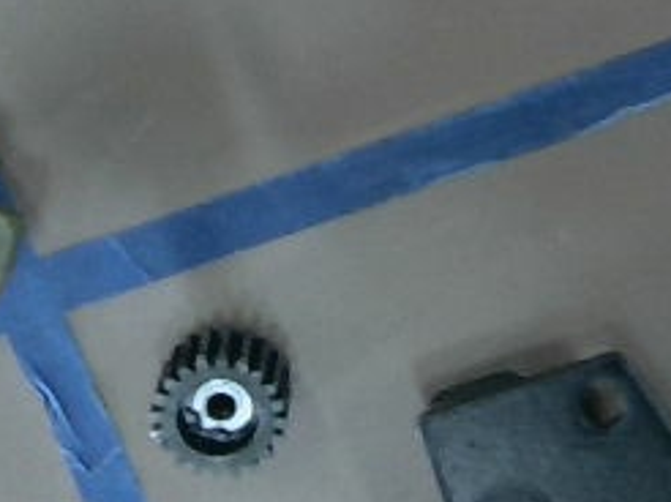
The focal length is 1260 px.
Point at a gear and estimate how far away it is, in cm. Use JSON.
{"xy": [222, 396], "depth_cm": 20.5}
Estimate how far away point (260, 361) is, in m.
0.20
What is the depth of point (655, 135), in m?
0.20
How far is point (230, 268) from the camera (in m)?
0.20
